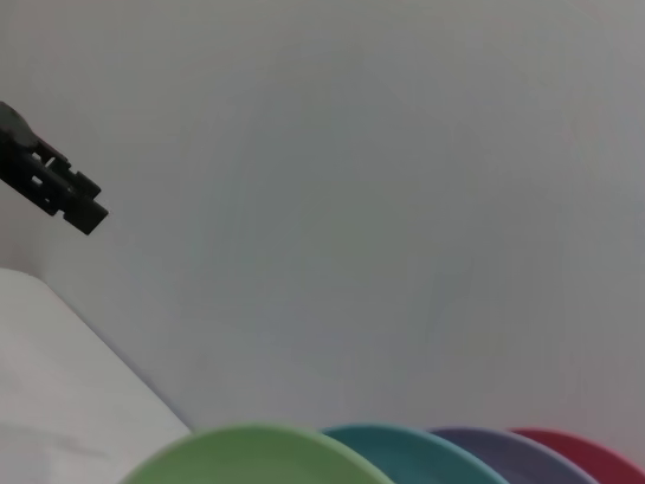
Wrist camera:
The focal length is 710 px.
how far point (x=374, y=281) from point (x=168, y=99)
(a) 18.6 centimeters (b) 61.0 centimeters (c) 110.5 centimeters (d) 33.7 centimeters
d

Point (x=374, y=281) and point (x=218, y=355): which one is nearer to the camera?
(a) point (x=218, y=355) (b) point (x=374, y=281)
b

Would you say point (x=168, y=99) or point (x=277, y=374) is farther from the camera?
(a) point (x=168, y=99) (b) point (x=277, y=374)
a

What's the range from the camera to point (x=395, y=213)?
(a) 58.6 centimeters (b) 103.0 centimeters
a

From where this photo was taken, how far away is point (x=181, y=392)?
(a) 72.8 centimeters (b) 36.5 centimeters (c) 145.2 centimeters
a

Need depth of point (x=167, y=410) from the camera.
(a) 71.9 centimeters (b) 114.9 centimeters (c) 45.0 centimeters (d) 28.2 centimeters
a

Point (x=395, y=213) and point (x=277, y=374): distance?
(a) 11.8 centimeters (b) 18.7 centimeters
b

